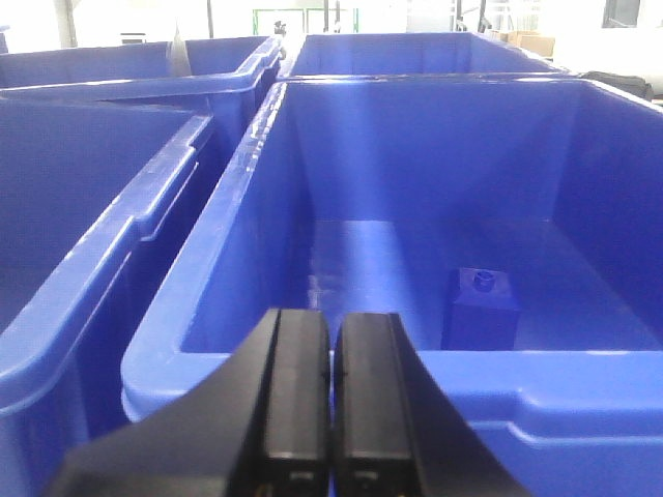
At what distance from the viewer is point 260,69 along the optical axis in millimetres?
527

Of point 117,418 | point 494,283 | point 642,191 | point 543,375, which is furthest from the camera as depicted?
point 642,191

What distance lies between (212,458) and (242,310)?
0.210m

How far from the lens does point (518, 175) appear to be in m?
0.586

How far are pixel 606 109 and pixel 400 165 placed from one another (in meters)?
0.208

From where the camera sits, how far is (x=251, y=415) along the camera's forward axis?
7.2 centimetres

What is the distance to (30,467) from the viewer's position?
0.173 meters

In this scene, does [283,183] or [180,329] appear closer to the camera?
[180,329]

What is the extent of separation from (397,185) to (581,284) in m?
0.216

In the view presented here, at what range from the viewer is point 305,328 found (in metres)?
0.111

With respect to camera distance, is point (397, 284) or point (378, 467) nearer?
point (378, 467)

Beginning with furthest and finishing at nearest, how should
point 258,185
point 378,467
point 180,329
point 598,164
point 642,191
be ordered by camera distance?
point 598,164
point 642,191
point 258,185
point 180,329
point 378,467

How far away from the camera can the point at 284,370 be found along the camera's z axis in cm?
9.3

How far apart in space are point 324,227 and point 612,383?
0.459 meters

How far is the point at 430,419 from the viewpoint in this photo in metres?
0.079

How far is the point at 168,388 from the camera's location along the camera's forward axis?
0.149m

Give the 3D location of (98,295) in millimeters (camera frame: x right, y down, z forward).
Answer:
(-89, 28, 210)

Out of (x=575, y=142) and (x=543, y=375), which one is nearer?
(x=543, y=375)

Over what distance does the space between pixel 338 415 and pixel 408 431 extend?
0.041 ft

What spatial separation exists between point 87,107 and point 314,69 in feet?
1.930

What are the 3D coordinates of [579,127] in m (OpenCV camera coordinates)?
(0.275, -0.104, 0.544)

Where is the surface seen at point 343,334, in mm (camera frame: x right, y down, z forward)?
(5, 23, 107)

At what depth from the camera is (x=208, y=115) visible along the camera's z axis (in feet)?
1.466
